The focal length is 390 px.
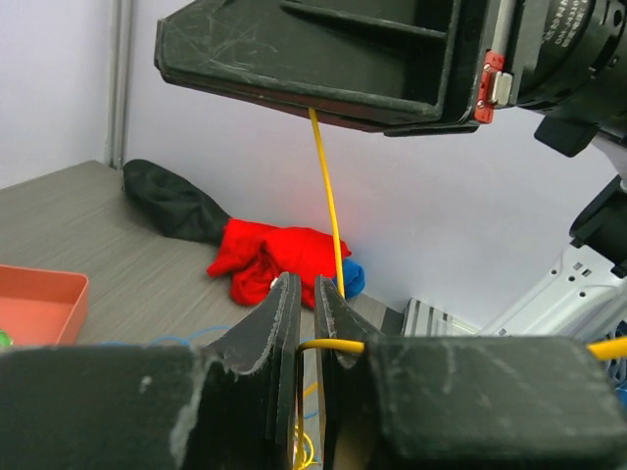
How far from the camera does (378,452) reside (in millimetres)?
36

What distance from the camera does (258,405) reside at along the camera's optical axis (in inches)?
2.01

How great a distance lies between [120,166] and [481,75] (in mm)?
912

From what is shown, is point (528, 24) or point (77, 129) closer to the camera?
point (528, 24)

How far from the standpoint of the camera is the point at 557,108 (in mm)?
172

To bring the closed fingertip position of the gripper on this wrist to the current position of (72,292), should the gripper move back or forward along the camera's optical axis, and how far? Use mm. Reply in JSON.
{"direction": "forward", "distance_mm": 357}

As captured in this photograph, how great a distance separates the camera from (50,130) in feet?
2.302

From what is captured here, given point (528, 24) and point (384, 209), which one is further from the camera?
point (384, 209)

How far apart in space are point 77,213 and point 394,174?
56.8 centimetres

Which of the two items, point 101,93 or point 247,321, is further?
point 101,93

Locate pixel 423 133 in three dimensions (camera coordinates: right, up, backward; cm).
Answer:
(4.1, 3.9, -14.6)

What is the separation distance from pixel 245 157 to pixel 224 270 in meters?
0.255

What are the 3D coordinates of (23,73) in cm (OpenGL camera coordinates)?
(-46.8, 26.2, -61.0)

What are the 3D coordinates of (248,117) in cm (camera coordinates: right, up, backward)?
(-12.7, 23.0, -73.6)

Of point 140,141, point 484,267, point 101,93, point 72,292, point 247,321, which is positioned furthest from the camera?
point 140,141

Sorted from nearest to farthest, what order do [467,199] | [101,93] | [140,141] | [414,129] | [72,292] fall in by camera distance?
[414,129] < [72,292] < [467,199] < [101,93] < [140,141]

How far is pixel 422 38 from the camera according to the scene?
114 millimetres

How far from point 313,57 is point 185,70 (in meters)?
0.036

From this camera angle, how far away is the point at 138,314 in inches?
21.49

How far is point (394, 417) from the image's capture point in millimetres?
31

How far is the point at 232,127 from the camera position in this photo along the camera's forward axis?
756mm

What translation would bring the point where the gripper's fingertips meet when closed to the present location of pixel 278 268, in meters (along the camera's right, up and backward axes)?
(-0.057, -0.035, -0.499)

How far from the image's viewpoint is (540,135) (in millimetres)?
219

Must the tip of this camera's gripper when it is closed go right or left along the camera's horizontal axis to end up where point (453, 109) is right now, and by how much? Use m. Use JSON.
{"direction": "right", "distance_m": 0.045}

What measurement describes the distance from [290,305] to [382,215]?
2.121 ft

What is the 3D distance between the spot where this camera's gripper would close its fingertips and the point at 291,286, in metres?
0.026
